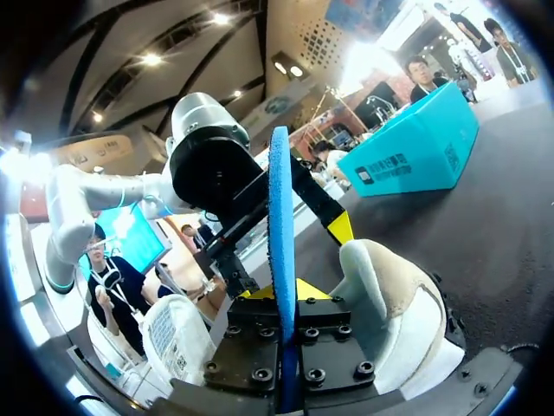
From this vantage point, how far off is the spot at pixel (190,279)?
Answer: 331.1 cm
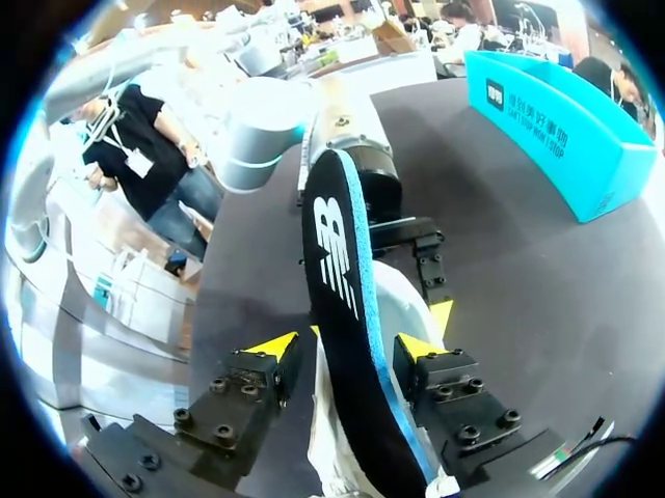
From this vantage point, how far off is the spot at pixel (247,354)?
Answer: 7.6 cm
